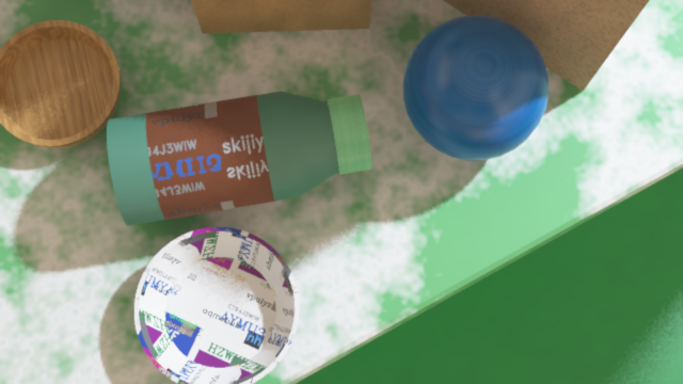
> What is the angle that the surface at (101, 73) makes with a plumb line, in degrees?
around 90°
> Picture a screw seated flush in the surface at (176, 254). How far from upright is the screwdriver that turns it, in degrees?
around 60°
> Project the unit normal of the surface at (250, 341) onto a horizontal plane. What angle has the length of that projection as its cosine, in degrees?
around 90°
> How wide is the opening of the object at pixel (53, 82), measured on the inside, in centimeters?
around 5 centimetres
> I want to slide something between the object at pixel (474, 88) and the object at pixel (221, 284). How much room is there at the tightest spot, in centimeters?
around 7 centimetres
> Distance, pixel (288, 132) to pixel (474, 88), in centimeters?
around 7 centimetres
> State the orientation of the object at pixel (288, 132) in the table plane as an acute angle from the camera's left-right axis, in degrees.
around 10°
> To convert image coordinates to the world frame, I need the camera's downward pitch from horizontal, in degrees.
around 78°
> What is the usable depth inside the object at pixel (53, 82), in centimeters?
around 1 centimetre
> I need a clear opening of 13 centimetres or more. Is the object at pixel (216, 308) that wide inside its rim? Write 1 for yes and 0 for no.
0
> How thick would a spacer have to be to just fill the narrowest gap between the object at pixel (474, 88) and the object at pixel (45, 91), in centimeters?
around 12 centimetres
